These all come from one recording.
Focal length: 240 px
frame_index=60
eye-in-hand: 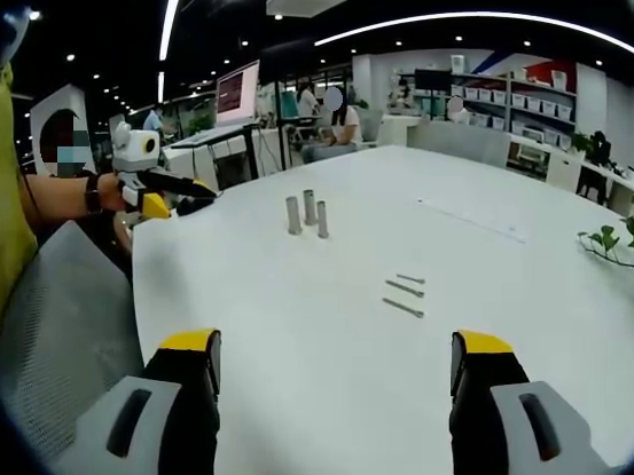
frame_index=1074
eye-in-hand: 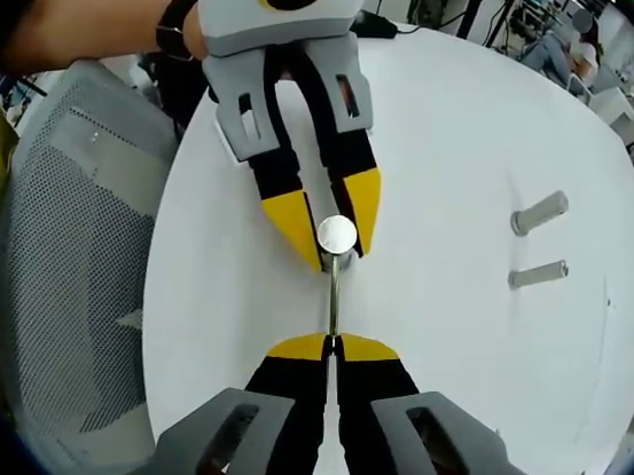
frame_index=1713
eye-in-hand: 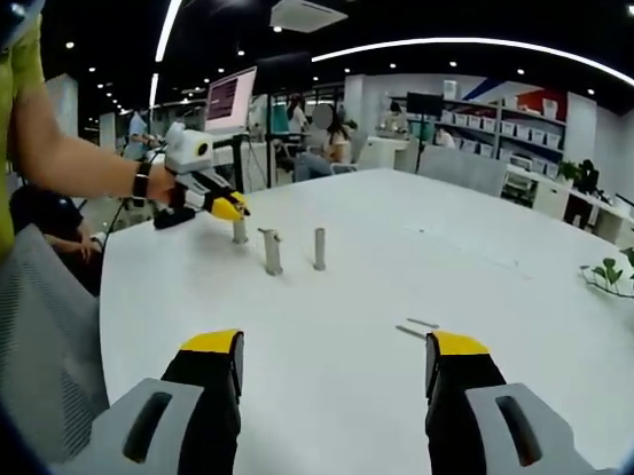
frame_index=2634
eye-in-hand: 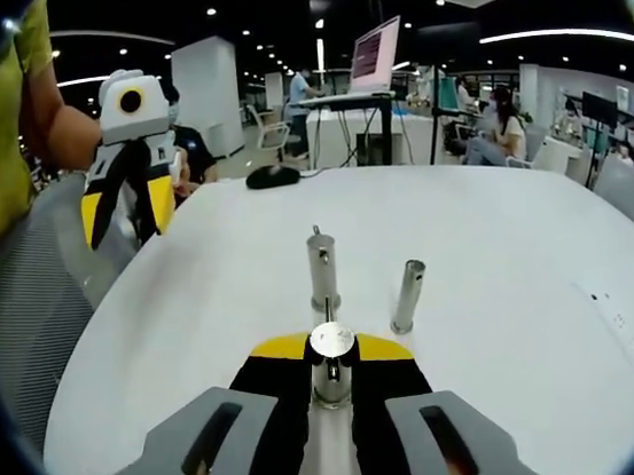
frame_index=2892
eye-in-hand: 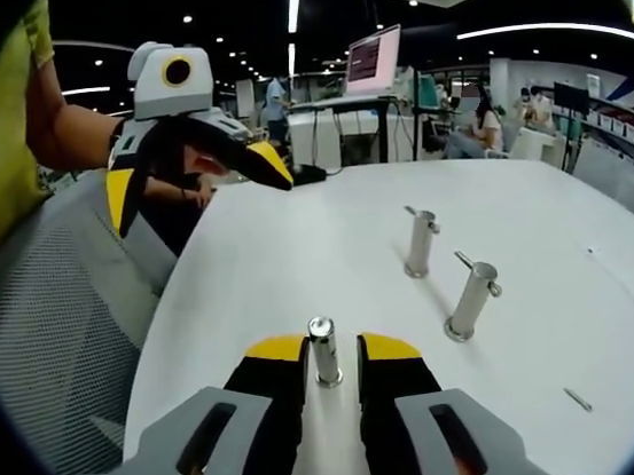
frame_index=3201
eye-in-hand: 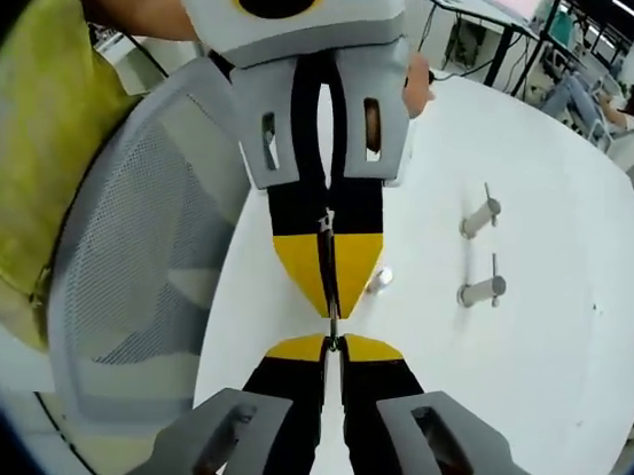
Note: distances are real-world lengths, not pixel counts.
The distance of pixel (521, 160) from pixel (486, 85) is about 58 centimetres.
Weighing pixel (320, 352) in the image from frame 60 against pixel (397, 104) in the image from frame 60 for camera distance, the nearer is pixel (320, 352) in the image from frame 60.
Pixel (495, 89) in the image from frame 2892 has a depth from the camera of 384 centimetres.
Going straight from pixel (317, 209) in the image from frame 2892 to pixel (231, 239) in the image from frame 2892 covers 14 centimetres.
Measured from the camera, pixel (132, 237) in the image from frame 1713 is 43 centimetres away.
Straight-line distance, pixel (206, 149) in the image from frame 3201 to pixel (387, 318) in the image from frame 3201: 28 centimetres.
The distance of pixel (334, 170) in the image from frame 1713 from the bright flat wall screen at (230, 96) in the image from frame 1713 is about 139 centimetres.
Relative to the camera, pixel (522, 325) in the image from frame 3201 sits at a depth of 21 centimetres.
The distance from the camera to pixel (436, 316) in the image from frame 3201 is 23 centimetres.
